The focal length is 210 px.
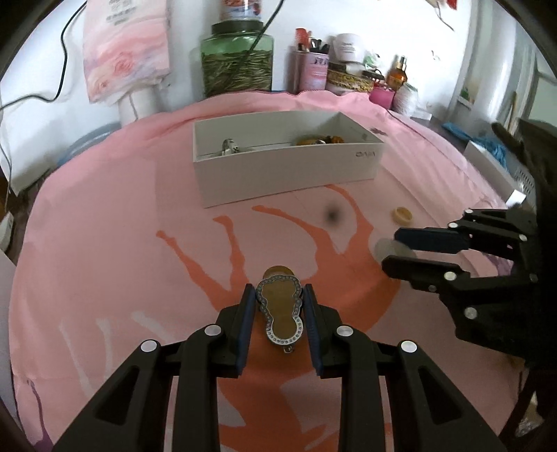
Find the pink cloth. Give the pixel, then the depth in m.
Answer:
(104, 226), 0.154 m

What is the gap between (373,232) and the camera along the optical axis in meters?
0.169

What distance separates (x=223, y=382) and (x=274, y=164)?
0.156 metres

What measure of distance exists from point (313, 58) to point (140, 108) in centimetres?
30.9

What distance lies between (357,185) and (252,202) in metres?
0.110

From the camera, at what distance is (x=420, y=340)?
0.111 metres

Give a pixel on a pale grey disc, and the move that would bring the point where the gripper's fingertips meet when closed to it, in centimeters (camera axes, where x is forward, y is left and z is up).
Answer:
(383, 248), offset (2.8, -8.4, 2.5)

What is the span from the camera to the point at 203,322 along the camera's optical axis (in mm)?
116

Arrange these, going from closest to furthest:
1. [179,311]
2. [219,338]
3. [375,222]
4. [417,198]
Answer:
[219,338]
[179,311]
[375,222]
[417,198]

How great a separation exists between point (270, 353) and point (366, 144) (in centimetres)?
18.9

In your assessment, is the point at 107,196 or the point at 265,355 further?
the point at 107,196

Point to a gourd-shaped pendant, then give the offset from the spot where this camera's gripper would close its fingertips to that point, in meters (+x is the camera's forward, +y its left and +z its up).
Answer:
[280, 315], offset (-0.017, -0.001, -0.009)

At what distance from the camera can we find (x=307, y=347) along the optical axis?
0.110 metres

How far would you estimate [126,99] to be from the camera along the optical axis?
201mm

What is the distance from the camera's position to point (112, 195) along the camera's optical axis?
17.9 centimetres

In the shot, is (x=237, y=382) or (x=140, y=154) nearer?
(x=237, y=382)

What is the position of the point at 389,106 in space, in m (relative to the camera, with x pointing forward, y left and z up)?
(0.408, -0.271, 0.321)

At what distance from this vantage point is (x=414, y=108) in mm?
400

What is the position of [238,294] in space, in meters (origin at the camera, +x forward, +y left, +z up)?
(0.130, 0.026, -0.037)

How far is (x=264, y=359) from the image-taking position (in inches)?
4.11
